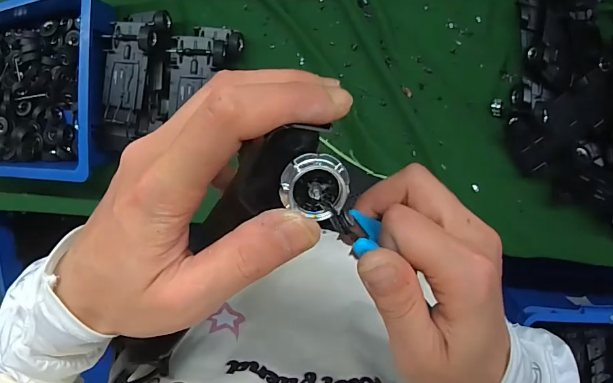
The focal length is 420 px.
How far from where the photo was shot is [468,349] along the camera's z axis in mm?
170

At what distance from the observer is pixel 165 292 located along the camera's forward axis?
151 mm

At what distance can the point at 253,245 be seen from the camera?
0.149 meters

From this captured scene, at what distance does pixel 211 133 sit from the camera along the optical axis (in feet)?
0.435

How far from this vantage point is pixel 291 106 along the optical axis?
0.451 ft

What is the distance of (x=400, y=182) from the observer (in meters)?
0.202

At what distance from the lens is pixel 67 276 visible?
174mm

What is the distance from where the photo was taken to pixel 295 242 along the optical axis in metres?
0.150
